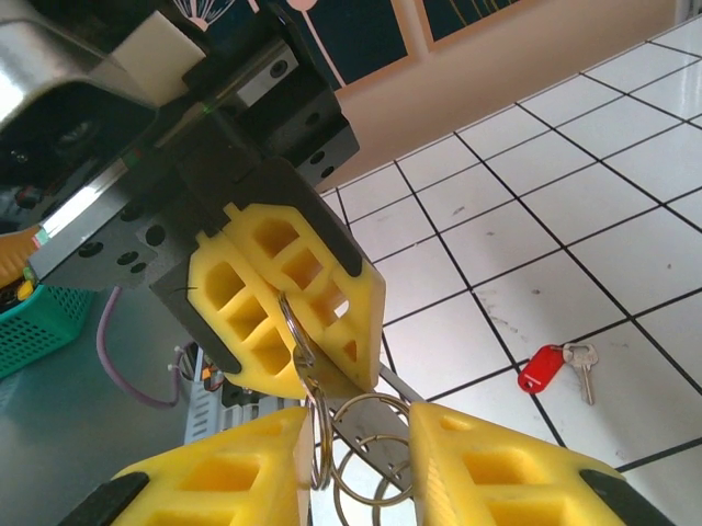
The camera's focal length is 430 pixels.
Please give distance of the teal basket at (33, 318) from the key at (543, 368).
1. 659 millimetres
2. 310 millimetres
1
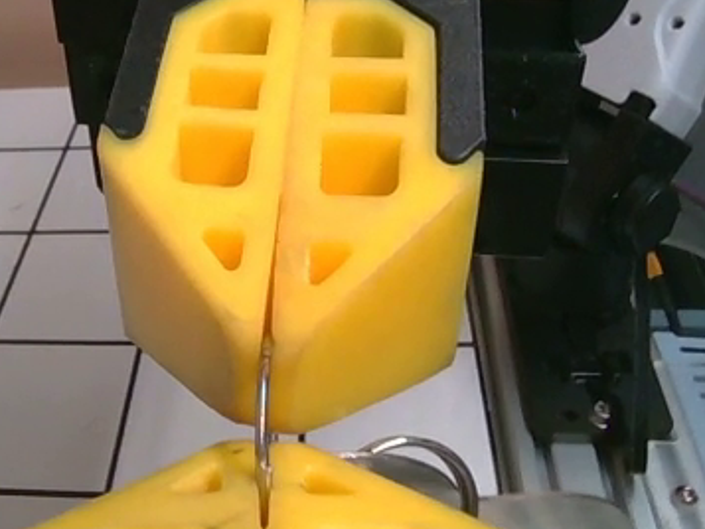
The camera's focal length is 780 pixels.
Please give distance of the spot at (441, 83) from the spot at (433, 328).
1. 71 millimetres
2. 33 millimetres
2
